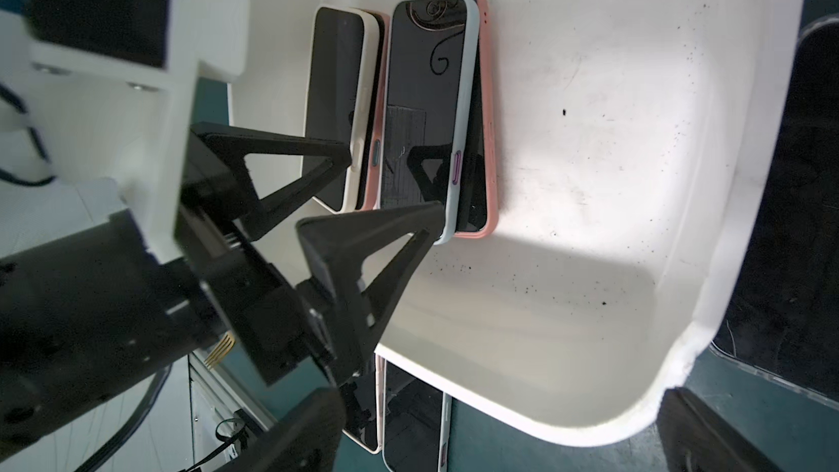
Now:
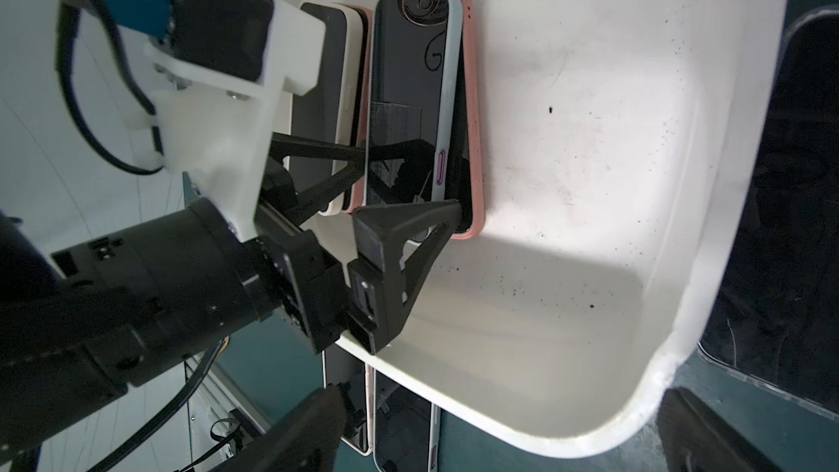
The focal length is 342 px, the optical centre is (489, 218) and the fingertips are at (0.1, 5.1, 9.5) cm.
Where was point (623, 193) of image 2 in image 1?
[636, 193]
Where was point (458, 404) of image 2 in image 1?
[473, 394]
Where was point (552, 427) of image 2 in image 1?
[569, 417]
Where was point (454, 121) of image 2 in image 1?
[470, 123]
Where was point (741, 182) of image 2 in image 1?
[759, 178]
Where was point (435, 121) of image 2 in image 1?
[451, 123]
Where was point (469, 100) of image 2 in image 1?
[485, 102]
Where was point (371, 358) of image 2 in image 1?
[387, 353]
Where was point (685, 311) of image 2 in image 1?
[704, 301]
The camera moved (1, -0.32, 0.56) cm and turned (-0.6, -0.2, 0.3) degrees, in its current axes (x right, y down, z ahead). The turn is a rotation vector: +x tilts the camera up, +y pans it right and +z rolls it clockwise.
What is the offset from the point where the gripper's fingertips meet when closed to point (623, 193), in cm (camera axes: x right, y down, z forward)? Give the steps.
Same point in image 1: (636, 193)
Lens distortion: small
With the camera's turn undone = (636, 193) rotated by (0.6, 0.2, -0.3) degrees = (637, 189)
Parallax in x = 637 - 623 = 14 px
Pixels from centre = 637 - 489 = 148 px
Depth = (focal length * move right - pixels from centre * move ahead) / parallax = (342 * 1 - 148 * 0.56) / 14 = (342 - 82.88) / 14 = 259.12 / 14 = 18.5 cm
Right of the camera = (x - centre x) * depth / focal length = (623 - 489) * 18.5 / 342 = 7.2 cm
Down from the camera = (y - centre y) * depth / focal length = (193 - 218) * 18.5 / 342 = -1.4 cm
Offset = (right, down, depth) - fingertips = (7.2, -1.4, 18.5) - (0.1, 5.1, 9.5) = (7.1, -6.5, 9.0) cm
Between the fingers? no
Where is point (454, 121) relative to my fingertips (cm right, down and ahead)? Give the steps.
Same point in image 1: (470, 123)
Lens distortion: small
With the camera's turn undone = (470, 123) rotated by (0.6, 0.2, -0.3) degrees = (471, 119)
Parallax in x = 471 - 454 = 17 px
Pixels from centre = 471 - 489 = -18 px
Depth = (focal length * move right - pixels from centre * move ahead) / parallax = (342 * 1 - (-18) * 0.56) / 17 = (342 - (-10.08)) / 17 = 352.08 / 17 = 20.7 cm
Right of the camera ≈ -2.1 cm
Down from the camera ≈ -5.5 cm
Offset = (right, down, depth) - fingertips = (-2.1, -5.5, 20.7) - (0.1, 5.1, 9.5) = (-2.2, -10.6, 11.2) cm
Between the fingers? no
